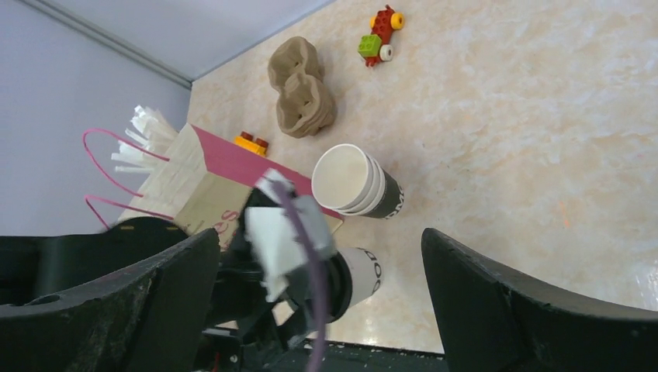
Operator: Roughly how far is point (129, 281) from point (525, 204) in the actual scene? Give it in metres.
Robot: 0.46 m
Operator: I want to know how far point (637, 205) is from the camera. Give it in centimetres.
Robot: 36 cm
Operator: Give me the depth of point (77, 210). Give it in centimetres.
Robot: 81 cm
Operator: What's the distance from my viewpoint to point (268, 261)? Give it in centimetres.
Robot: 22 cm
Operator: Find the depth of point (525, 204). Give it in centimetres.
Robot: 43 cm
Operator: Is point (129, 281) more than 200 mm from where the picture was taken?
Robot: nope
